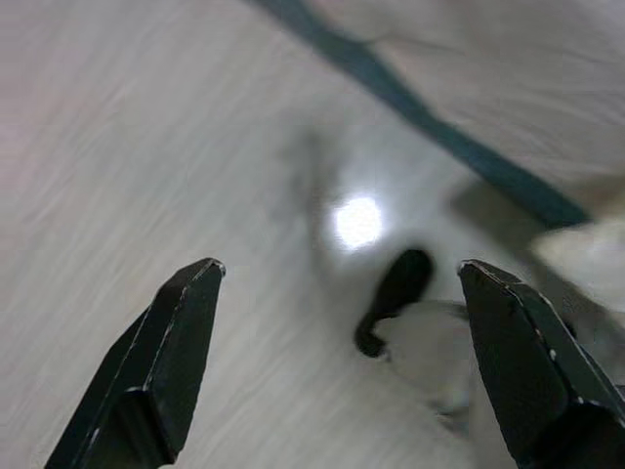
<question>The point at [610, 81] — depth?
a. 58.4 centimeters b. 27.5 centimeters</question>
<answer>b</answer>
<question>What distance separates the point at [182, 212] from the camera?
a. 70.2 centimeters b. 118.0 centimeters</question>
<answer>a</answer>
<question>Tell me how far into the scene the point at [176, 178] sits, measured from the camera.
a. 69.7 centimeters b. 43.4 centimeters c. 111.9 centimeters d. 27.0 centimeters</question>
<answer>a</answer>
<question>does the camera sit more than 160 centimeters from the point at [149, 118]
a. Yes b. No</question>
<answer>b</answer>
